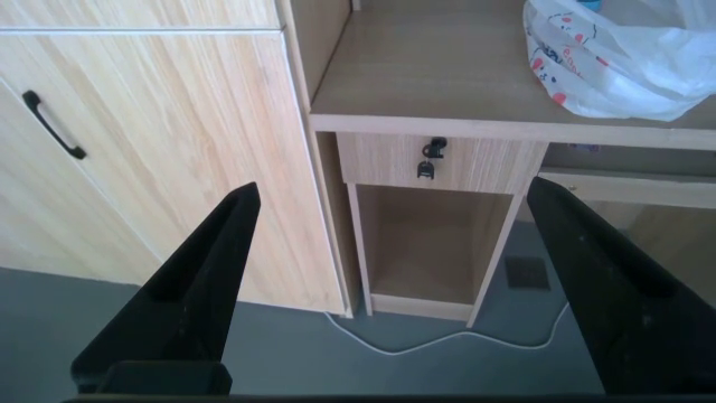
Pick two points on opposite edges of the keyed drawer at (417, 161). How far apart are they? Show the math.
True span: about 28.0 cm
Endpoints: (340, 158), (538, 168)
Span in the image = sqrt((538 - 340)^2 + (168 - 158)^2) = 198 px
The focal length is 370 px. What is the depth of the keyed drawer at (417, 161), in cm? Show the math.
Depth = focal length * true span / span in the image = 370 * 28.0 / 198 = 52.3 cm
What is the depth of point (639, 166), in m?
0.529
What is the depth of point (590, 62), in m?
0.415
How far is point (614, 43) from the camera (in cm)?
38.8
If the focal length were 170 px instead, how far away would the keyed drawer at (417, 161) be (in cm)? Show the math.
Depth = focal length * true span / span in the image = 170 * 28.0 / 198 = 24.0 cm
